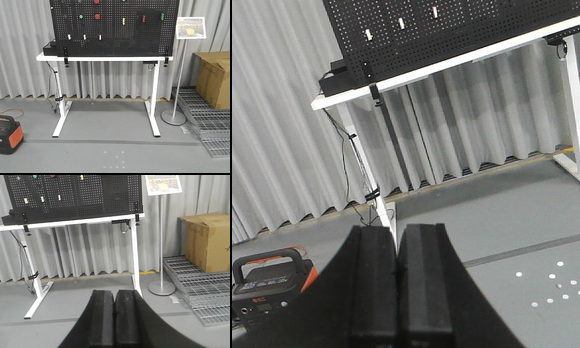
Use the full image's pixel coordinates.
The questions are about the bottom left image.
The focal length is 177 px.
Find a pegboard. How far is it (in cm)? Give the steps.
Location: (72, 193)
Endpoints: (10, 200), (142, 200)
Span in pixels = 142 - 10 = 132 px
Physical span ≈ 98.6 cm
Depth = focal length × physical span / span in pixels = 177 × 98.6 / 132 = 132.2 cm
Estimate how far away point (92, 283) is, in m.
2.145
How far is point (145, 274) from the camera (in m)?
2.229
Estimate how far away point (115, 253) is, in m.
2.189
